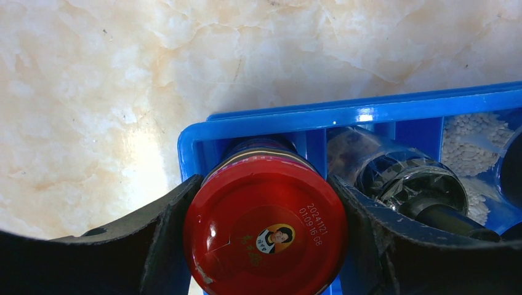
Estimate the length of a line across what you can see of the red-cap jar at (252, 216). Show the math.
Physical size ≈ 6.4 cm
Opposite edges: (186, 216), (345, 216)
Size in the image = 345 - 186 = 159 px
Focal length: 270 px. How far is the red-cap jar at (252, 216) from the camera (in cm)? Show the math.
Depth = focal length · physical size / size in the image = 270 · 6.4 / 159 = 10.9 cm
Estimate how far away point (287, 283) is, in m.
0.107
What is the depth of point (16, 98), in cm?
21.6
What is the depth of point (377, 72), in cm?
23.2
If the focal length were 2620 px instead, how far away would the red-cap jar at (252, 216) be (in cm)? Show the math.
Depth = focal length · physical size / size in the image = 2620 · 6.4 / 159 = 105.5 cm
